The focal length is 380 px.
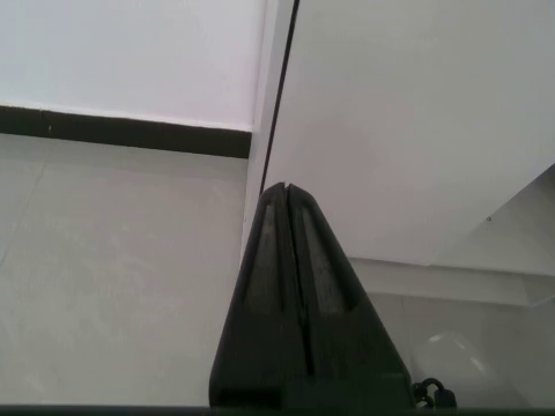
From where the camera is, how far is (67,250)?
2.024 ft

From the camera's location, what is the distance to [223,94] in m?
0.655

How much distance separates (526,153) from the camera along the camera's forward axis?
0.366 metres

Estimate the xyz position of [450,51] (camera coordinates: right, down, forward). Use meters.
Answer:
(0.124, -0.114, 0.280)

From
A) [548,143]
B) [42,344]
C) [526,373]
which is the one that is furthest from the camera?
[526,373]

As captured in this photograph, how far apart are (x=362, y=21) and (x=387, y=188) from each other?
19.7 centimetres

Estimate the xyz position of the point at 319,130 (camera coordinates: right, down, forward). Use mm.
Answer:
(37, -70, 342)

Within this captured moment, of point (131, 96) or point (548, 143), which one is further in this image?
point (131, 96)

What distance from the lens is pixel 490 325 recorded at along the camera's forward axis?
68.4cm

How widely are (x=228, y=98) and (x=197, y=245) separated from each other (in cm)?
26.7

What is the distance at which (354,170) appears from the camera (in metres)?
0.388

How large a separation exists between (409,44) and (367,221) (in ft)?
0.774

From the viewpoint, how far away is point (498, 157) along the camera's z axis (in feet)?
1.222

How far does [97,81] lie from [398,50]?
1.774 ft

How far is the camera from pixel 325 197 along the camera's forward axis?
42.5 cm

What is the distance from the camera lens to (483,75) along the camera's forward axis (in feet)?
0.975

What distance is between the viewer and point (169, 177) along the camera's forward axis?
72.5cm

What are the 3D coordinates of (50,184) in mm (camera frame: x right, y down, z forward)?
(-426, -44, 673)

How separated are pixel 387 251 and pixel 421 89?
276mm

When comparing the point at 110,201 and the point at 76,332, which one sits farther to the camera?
the point at 110,201

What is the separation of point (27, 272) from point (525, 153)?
0.700 m

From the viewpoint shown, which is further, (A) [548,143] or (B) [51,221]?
(B) [51,221]

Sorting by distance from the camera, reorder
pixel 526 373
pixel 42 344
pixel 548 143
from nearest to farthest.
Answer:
pixel 548 143 → pixel 42 344 → pixel 526 373
